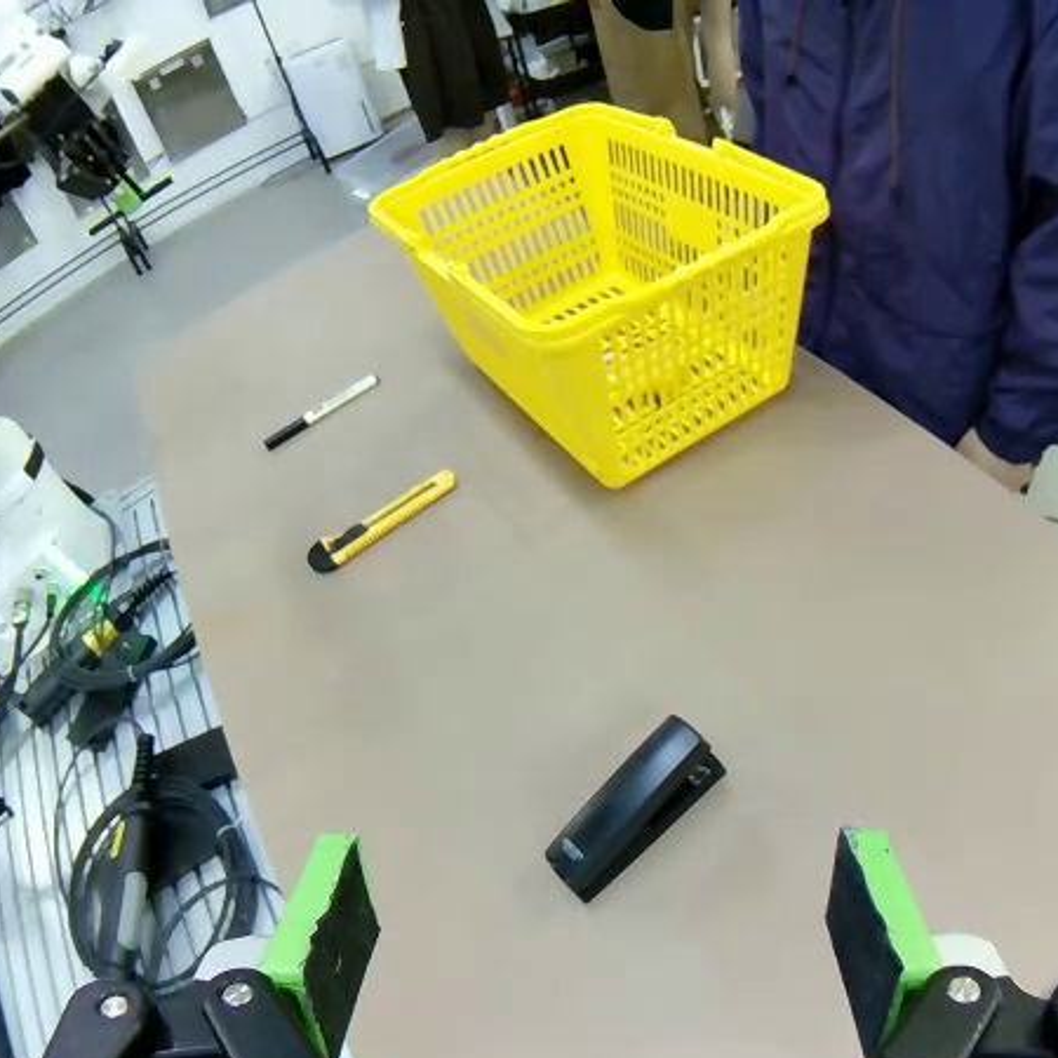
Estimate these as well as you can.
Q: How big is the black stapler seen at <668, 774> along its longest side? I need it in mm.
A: 112mm
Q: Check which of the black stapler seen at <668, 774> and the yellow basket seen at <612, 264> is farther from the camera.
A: the yellow basket
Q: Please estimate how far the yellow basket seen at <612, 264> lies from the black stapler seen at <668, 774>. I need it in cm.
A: 58.9cm
